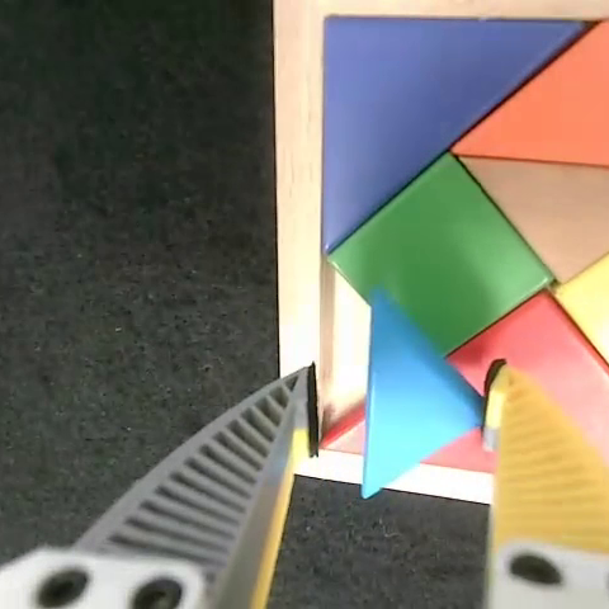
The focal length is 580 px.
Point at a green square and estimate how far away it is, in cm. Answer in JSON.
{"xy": [443, 259], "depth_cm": 13.0}
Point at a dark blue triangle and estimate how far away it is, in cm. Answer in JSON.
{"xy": [424, 116], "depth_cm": 11.8}
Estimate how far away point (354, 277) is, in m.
0.134
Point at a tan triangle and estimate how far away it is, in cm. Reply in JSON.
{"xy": [586, 216], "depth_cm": 12.2}
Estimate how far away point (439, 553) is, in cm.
16.9
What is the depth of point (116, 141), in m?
0.137
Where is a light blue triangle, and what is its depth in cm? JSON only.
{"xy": [412, 406], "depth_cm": 12.3}
